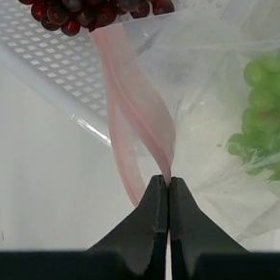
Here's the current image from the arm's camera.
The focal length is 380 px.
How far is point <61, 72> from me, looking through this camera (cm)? Estimated at 34.7 centimetres.
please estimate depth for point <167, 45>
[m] 0.365 metres from the camera.
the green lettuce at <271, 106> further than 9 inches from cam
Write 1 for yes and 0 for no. 1
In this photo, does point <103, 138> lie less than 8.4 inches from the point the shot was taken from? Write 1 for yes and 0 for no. 0
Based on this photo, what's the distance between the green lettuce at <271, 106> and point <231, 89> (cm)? 4.1 centimetres
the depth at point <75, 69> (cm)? 35.8 centimetres from the camera.
